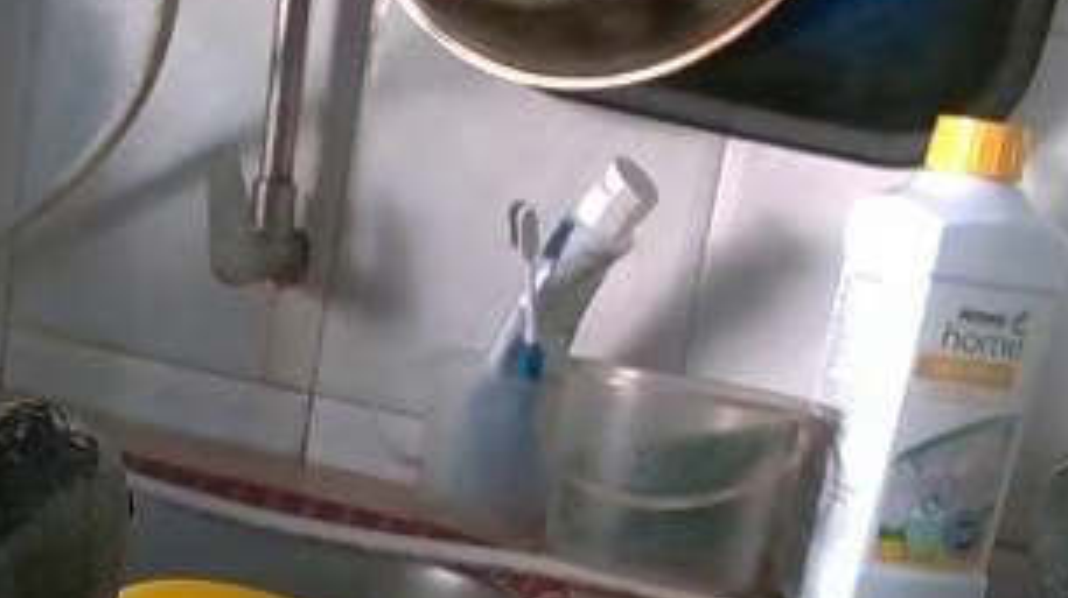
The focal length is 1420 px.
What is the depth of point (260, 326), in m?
0.749
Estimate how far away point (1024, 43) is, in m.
0.601
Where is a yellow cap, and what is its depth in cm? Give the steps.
Location: (964, 145)
Edge pixels: (932, 139), (1026, 155)
Apparent span = √((1026 − 932)² + (155 − 139)²) = 95 px
Physical span ≈ 3.7 cm
Distance from the camera = focal length × physical span / apparent span = 1420 × 3.7 / 95 = 55.3 cm
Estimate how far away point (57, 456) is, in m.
0.090
